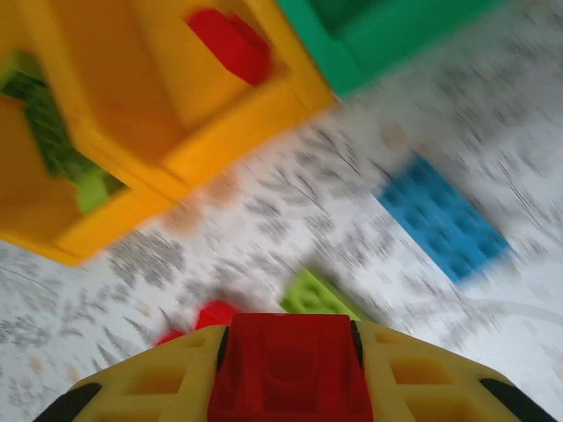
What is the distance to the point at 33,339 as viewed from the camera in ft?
1.148

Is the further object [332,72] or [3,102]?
[3,102]

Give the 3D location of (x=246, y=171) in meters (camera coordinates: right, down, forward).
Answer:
(-0.026, -0.027, 0.235)

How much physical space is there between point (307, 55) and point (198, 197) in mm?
135

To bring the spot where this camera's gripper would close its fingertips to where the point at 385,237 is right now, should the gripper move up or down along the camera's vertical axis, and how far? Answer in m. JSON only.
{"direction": "up", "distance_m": 0.020}

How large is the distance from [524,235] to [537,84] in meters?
0.075

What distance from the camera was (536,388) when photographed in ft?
0.578

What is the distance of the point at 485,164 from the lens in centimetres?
17.8

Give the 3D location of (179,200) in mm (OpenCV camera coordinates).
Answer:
(-67, -7, 222)

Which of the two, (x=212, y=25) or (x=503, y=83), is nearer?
(x=503, y=83)

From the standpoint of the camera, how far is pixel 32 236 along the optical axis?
0.246 m

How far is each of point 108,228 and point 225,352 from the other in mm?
203

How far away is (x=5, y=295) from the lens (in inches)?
14.36

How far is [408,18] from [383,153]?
71 millimetres

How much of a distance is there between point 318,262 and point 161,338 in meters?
0.153

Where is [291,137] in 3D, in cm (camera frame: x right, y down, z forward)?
(0.5, -4.7, 22.0)

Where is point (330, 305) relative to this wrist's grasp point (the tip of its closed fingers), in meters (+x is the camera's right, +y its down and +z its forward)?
(0.027, 0.022, 0.114)

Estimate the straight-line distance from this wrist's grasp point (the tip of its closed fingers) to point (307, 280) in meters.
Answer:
0.120

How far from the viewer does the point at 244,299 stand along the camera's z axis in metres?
0.244

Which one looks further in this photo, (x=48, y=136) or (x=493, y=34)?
(x=48, y=136)

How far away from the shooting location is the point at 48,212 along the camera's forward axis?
0.868 ft

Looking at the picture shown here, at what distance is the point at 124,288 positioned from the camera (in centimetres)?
29.1

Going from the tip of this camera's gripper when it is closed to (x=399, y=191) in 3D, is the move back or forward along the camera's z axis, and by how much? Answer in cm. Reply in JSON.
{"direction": "forward", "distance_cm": 8.3}

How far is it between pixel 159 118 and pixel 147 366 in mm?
196

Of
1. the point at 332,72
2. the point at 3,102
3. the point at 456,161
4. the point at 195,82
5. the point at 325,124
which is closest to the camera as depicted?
the point at 332,72

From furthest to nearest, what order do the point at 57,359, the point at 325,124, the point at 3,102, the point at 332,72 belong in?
the point at 57,359 → the point at 3,102 → the point at 325,124 → the point at 332,72

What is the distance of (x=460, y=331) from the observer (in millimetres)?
189
